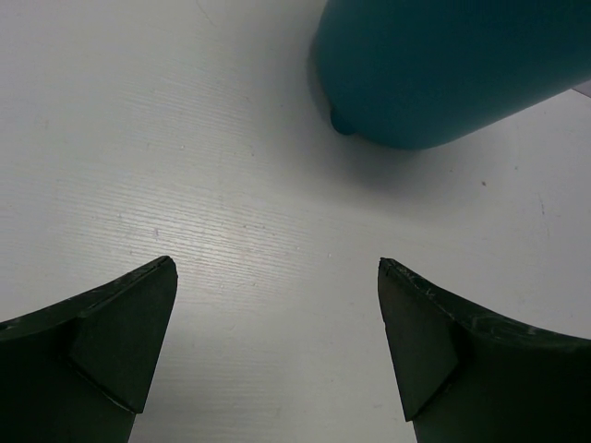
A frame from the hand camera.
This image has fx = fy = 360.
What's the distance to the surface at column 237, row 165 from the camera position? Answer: 13.8 inches
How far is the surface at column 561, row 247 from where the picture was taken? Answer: 19.6 inches
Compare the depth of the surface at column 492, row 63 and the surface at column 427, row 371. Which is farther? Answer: the surface at column 492, row 63
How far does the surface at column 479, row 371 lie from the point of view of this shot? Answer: 2.7 inches
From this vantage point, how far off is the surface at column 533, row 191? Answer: 19.7 inches
